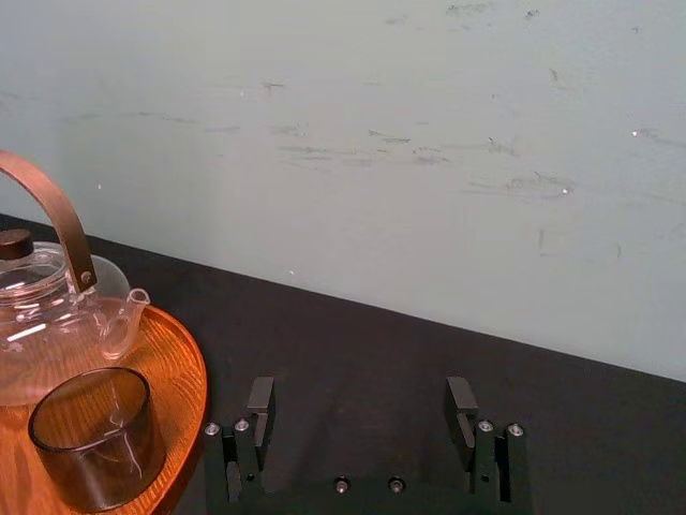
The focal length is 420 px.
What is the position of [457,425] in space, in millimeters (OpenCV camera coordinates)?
(42, 61, 159)

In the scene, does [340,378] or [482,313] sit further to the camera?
[482,313]

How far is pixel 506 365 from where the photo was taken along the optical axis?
1.297ft

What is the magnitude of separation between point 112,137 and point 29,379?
32.7 centimetres

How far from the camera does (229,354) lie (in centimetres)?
40.0

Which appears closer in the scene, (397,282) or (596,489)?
(596,489)

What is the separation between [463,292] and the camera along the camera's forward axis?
43.3cm

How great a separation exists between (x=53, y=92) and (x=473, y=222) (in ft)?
1.756

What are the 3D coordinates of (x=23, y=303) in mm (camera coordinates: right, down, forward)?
(-238, 29, 309)

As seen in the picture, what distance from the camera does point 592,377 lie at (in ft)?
1.259

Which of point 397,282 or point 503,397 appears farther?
point 397,282

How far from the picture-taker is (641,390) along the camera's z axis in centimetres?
37.1

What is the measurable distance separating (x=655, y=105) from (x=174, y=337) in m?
0.450

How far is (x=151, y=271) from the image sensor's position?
21.10 inches

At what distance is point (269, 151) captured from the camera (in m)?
0.445

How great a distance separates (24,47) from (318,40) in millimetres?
398

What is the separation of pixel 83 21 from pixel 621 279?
0.612 meters

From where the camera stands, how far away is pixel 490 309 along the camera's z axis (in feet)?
1.412

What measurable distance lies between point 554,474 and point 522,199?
220 millimetres

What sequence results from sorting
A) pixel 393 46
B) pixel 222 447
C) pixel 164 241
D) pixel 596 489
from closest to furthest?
1. pixel 222 447
2. pixel 596 489
3. pixel 393 46
4. pixel 164 241

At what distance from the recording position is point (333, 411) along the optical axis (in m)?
0.341

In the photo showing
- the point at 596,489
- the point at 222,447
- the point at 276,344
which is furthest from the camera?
the point at 276,344

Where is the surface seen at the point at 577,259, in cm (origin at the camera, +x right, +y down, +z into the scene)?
(20.9, -0.4, 37.8)
